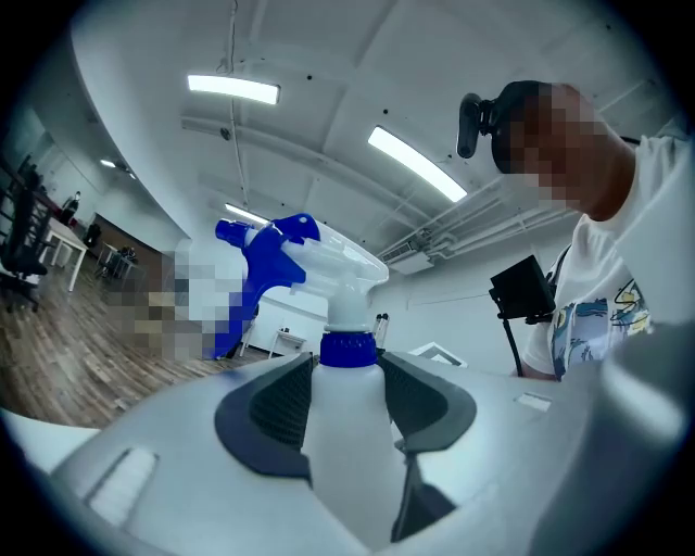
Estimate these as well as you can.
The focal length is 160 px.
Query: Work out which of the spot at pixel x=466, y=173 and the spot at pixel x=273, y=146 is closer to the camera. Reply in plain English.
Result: That would be the spot at pixel x=466, y=173.
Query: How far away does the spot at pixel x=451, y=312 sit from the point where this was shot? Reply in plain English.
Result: Looks like 2.45 m.
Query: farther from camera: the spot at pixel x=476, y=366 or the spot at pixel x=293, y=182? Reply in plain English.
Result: The spot at pixel x=293, y=182 sits farther back.
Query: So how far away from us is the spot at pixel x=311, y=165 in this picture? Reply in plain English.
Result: Around 2.19 m.
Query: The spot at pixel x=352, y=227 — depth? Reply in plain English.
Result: The depth is 3.49 m.
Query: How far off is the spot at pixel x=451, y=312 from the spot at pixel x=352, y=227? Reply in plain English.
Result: 2.56 m or so.
